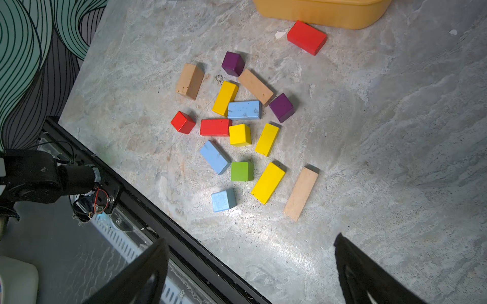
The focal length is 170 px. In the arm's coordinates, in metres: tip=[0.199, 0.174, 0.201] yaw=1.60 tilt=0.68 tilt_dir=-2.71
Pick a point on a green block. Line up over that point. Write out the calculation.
Green block: at (241, 171)
Where the gripper would land: (285, 202)
Error right in the image ≈ -0.068 m
Error up in the image ≈ 0.047 m
Image right, in the arm's axes = (cos(yaw), sin(yaw)) = (cos(1.60), sin(1.60)) = (-0.029, 1.000)
Image up, in the arm's axes = (-sin(yaw), cos(yaw)) = (-1.000, -0.029)
Move = error right × image right + error up × image up = -0.068 × (-0.029, 1.000) + 0.047 × (-1.000, -0.029) = (-0.045, -0.069) m
Goal = tip + move = (0.199, 0.174) + (-0.045, -0.069) = (0.154, 0.105) m
Distance to move = √((-0.045)² + (-0.069)²) = 0.082 m
Already lined up (within 0.02 m)? 0.082 ≥ 0.02, so no
